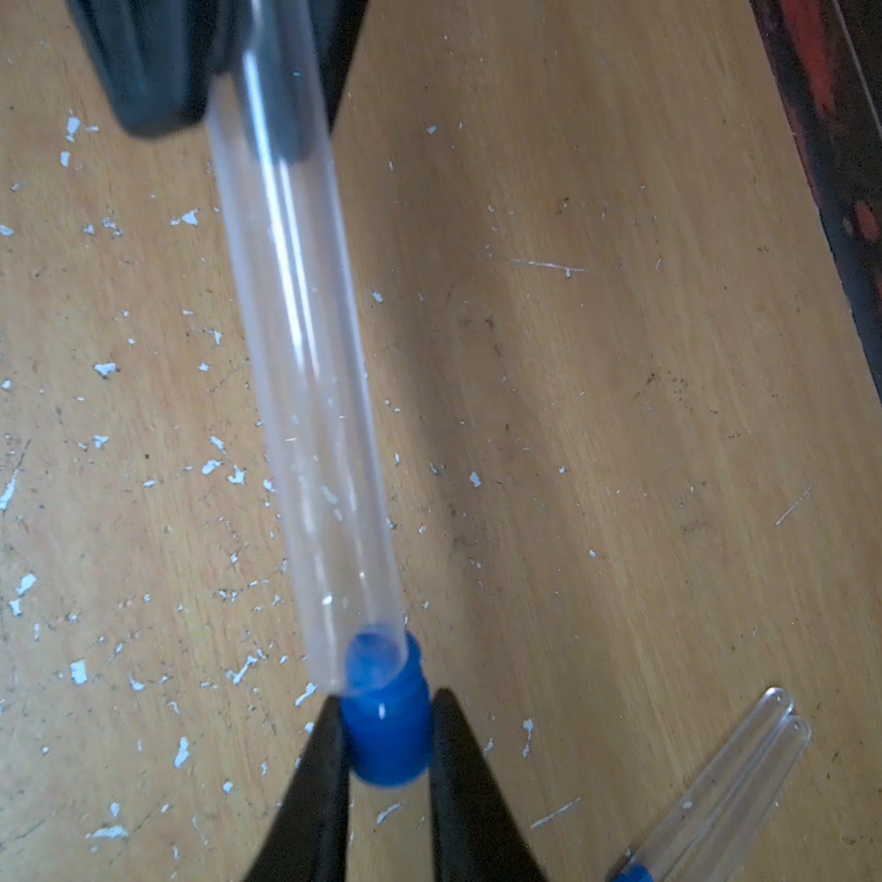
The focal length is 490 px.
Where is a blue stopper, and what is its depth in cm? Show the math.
Position in the image: (386, 714)
Edges: (341, 707), (430, 707)
Size in pixels = 430 - 341 = 89 px
Real size ≈ 1.5 cm
Distance = focal length · real size / size in pixels = 490 · 1.5 / 89 = 8.3 cm
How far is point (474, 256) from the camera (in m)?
0.283
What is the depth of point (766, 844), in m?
0.283
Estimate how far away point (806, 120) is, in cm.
43.5
